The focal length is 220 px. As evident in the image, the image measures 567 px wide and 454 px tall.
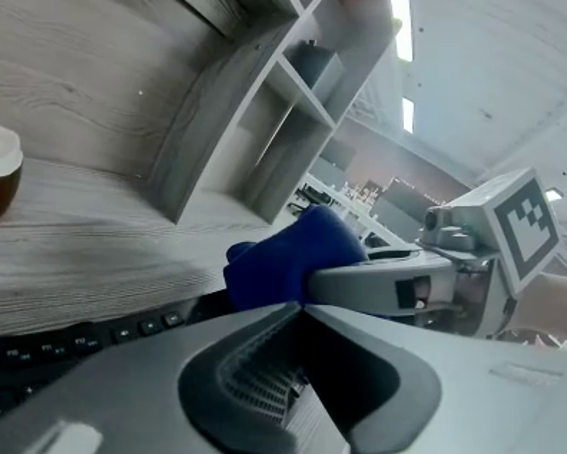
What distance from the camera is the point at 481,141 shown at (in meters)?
2.681

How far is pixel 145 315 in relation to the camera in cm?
13.9

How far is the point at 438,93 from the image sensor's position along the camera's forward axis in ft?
8.066

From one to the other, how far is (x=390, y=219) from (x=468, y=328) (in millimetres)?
2499

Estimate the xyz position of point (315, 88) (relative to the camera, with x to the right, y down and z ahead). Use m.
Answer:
(0.063, -0.281, 0.379)

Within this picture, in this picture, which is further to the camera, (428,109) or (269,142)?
(428,109)

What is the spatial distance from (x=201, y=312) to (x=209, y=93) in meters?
0.289

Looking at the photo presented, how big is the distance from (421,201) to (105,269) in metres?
2.688

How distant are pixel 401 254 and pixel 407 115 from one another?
14.885 feet

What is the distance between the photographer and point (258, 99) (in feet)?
1.365

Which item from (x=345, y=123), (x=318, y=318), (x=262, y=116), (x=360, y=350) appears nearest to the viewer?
(x=360, y=350)

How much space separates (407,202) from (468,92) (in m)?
1.892

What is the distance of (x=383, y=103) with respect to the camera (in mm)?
3856

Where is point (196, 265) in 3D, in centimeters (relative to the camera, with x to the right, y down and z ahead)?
(-10.9, 5.0, 26.5)

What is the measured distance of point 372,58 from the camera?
0.388 metres

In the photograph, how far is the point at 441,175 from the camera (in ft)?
13.970

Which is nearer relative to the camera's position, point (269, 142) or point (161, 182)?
point (161, 182)

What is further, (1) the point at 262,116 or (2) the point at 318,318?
(1) the point at 262,116

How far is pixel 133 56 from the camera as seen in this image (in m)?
0.212

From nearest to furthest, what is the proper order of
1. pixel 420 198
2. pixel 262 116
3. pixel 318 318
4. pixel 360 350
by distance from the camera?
pixel 360 350 → pixel 318 318 → pixel 262 116 → pixel 420 198

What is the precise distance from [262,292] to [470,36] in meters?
2.985

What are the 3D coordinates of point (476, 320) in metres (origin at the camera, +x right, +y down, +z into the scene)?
(0.123, 0.065, 0.106)

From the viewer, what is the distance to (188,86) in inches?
11.66
